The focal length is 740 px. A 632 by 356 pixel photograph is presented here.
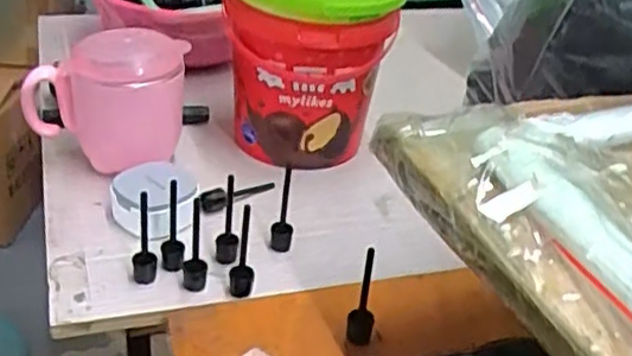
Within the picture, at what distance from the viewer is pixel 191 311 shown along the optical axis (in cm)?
44.7

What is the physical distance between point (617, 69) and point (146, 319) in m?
0.328

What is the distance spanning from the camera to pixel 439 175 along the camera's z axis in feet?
1.120

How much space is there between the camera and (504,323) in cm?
44.2

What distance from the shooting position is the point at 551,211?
0.303 m

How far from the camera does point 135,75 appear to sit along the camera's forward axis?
0.506 meters

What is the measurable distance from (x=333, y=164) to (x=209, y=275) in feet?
0.583

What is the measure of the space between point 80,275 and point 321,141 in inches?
8.32

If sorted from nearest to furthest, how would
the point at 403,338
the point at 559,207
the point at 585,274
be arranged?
the point at 585,274
the point at 559,207
the point at 403,338

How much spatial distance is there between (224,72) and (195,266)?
1.020 feet

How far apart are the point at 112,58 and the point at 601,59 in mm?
329

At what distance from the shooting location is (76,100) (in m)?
0.534

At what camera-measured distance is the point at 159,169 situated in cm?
51.6

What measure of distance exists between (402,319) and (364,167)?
180 millimetres

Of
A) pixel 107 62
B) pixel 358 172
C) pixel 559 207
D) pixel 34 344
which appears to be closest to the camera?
pixel 559 207

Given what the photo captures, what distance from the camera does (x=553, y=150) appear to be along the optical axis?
1.103ft

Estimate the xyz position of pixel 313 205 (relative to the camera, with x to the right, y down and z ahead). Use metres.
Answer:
(-0.002, 0.021, 0.557)

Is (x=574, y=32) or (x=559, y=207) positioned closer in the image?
(x=559, y=207)

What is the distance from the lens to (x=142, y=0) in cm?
69.4

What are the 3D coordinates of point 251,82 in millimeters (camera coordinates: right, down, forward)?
(-48, -72, 555)

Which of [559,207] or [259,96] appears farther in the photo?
[259,96]

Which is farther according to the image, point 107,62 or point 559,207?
point 107,62

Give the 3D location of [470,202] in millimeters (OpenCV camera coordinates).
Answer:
(67, 10, 322)
